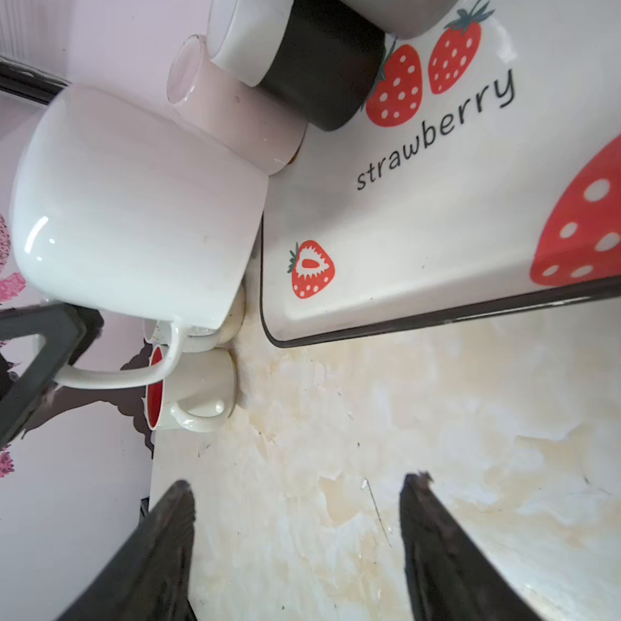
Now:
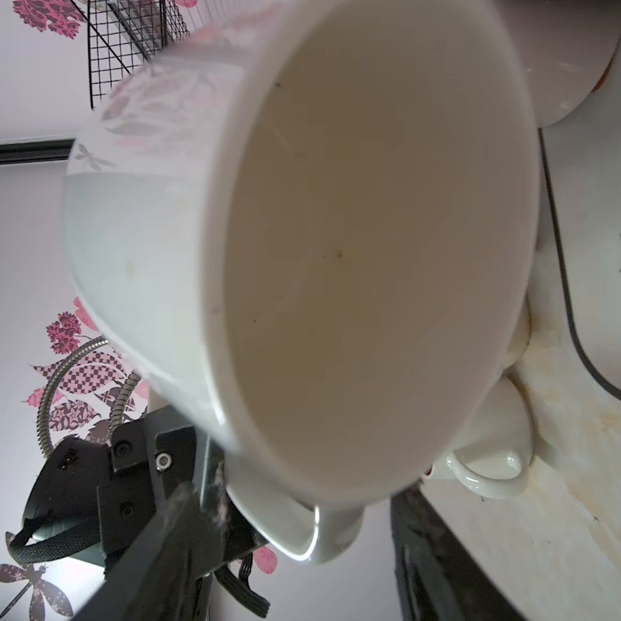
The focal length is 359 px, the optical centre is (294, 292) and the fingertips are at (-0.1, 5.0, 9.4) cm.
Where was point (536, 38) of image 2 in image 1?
[261, 117]
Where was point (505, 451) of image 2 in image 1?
[215, 400]
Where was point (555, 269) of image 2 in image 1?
[260, 270]
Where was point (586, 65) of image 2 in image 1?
[286, 146]
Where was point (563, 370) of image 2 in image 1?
[257, 339]
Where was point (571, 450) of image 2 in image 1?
[254, 392]
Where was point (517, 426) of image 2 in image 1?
[226, 382]
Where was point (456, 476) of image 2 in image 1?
[179, 423]
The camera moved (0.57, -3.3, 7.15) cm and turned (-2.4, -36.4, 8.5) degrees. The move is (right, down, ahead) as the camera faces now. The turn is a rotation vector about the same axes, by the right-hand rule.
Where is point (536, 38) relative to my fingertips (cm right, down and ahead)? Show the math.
In image 1: (261, 117)
Lens distortion: small
With the camera's turn undone = (261, 117) rotated by (2.4, 36.4, -8.5) degrees = (478, 61)
Disparity in x = 478 - 536 = -58 px
Pixels from centre = 478 - 294 = 184 px
Depth = (focal length * move right - pixels from centre * move ahead) / disparity = (359 * 0.57 - 184 * 7.15) / (-58) = (204.63 - 1315.6) / (-58) = -1110.97 / (-58) = 19.2 cm
Right of the camera ≈ 13.0 cm
Down from the camera ≈ -12.7 cm
From the fingertips = (right, down, depth) - fingertips = (13.0, -12.7, 19.2) - (-0.1, 5.0, 9.4) = (13.1, -17.7, 9.8) cm
Between the fingers? no
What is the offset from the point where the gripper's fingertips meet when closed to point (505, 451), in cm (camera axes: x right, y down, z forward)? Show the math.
In image 1: (215, 400)
Lens distortion: small
With the camera's turn undone = (215, 400) rotated by (2.4, 36.4, -8.5) degrees = (470, 385)
Disparity in y = 385 - 451 = -66 px
Pixels from centre = 385 - 292 = 93 px
Depth = (focal length * move down - pixels from centre * move ahead) / disparity = (359 * (-3.3) - 93 * 7.15) / (-66) = (-1184.7 - 664.95) / (-66) = -1849.65 / (-66) = 28.0 cm
Right of the camera ≈ 16.6 cm
Down from the camera ≈ 11.6 cm
From the fingertips = (right, down, depth) - fingertips = (16.6, 11.6, 28.0) - (-0.1, 5.0, 9.4) = (16.7, 6.6, 18.6) cm
Between the fingers? no
